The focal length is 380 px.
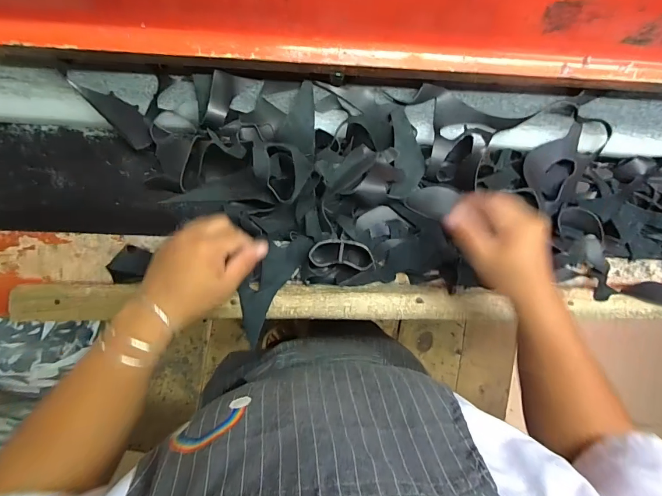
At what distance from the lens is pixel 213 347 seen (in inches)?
51.60

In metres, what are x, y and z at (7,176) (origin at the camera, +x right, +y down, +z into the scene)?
(-0.401, -0.089, 0.470)

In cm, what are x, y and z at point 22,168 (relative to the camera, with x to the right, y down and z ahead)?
(-38.5, -9.9, 47.3)

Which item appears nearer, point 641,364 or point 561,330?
point 561,330

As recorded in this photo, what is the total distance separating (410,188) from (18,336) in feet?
3.350

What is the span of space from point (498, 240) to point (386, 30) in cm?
25.7

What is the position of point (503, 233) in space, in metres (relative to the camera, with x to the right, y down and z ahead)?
(0.169, -0.015, 0.372)

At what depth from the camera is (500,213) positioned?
0.376 metres

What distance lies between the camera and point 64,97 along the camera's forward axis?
1.490 feet

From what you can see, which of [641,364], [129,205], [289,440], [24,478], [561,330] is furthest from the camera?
[641,364]

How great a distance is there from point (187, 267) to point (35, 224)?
10.41 inches

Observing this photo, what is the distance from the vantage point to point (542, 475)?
0.236m

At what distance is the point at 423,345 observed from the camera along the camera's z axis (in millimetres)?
1413

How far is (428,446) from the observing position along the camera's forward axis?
0.256 m

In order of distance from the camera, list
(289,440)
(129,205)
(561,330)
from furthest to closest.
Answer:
(129,205) > (561,330) > (289,440)

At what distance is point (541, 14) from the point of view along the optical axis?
14.82 inches

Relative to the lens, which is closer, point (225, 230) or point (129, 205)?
point (225, 230)

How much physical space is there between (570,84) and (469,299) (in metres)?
0.294

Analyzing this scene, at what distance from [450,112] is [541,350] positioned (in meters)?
0.313

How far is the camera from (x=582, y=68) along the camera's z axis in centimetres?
45.9

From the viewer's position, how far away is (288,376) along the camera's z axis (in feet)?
1.057

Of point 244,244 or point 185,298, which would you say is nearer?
point 185,298

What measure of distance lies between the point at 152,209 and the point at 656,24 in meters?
0.604
